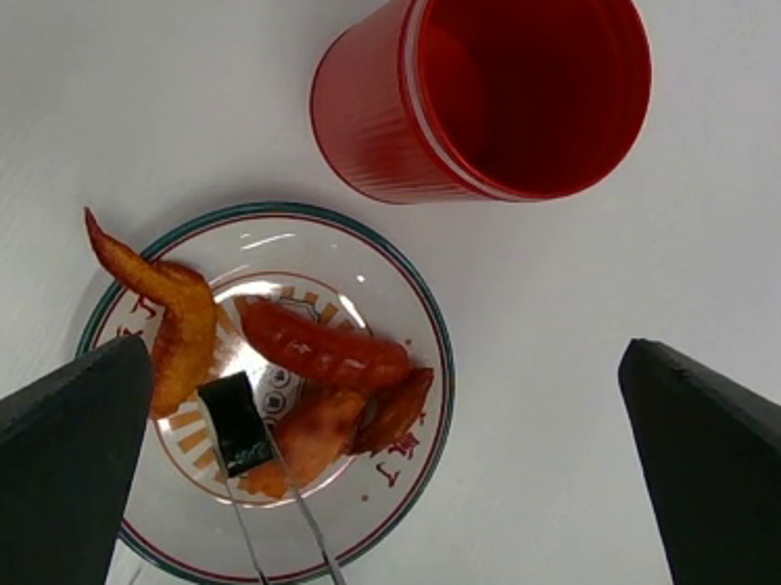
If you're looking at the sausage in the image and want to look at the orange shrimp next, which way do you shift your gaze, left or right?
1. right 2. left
2

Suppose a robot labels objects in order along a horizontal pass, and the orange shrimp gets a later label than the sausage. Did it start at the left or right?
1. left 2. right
2

